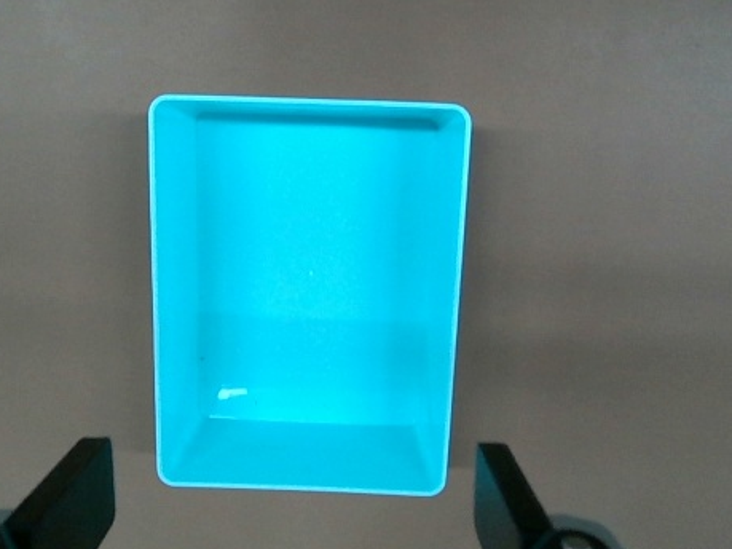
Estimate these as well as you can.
| the turquoise bin at (168, 294) along-axis distance ahead of gripper (cm) | 34.2 |
| the turquoise bin at (168, 294) lateral side vs the fingertips | left |
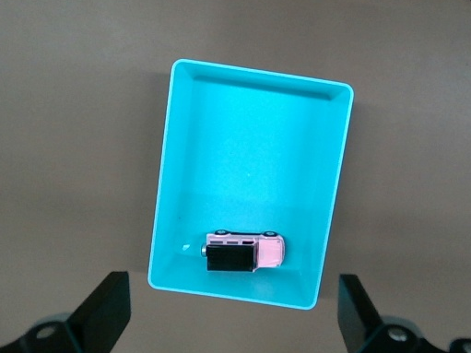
| the jeep along-axis distance ahead of gripper (cm) | 37.0 |
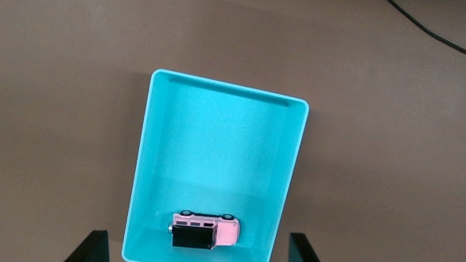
| the bin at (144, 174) along-axis distance ahead of gripper (cm) | 36.2 |
